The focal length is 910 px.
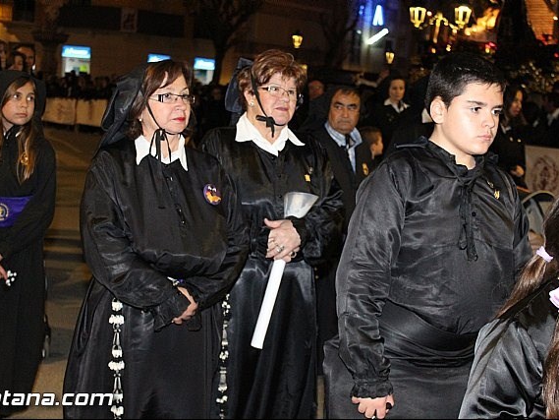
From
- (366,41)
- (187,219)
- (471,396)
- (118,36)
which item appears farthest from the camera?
(118,36)

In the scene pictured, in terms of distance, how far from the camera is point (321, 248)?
4.94 m

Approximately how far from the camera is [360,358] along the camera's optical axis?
11.2ft

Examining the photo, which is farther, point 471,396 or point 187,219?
point 187,219

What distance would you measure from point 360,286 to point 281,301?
145 cm

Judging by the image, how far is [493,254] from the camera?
3611mm

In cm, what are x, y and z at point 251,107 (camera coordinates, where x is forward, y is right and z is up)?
(507, -16, 57)

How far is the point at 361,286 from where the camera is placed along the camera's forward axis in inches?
137

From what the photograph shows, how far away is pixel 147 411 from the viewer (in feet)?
13.1

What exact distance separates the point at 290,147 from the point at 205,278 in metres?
1.17

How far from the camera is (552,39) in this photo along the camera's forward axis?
1532cm

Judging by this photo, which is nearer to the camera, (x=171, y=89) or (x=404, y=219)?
(x=404, y=219)

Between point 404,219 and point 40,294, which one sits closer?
point 404,219

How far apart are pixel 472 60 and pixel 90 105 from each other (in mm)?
21594

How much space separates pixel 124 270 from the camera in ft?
12.9

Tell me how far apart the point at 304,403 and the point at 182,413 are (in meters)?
1.14

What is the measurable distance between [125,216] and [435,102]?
1443 mm

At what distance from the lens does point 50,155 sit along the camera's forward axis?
5235mm

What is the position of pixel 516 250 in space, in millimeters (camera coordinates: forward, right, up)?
(3730, 973, -165)

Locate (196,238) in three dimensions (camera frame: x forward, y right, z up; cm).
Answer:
(412, -37, -13)

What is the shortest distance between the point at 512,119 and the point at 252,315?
5.15 m

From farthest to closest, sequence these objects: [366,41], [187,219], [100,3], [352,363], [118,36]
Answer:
1. [118,36]
2. [366,41]
3. [100,3]
4. [187,219]
5. [352,363]

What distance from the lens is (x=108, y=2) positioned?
7.86m
